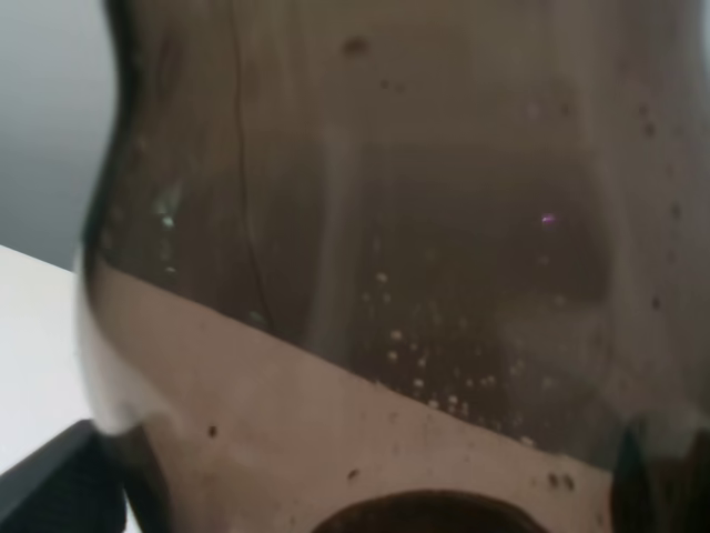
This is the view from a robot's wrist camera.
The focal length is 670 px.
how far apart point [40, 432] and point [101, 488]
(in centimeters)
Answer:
21.3
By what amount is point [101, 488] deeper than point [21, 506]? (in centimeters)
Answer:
2.5
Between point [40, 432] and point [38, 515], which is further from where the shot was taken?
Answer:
point [40, 432]
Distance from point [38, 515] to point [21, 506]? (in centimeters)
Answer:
0.5
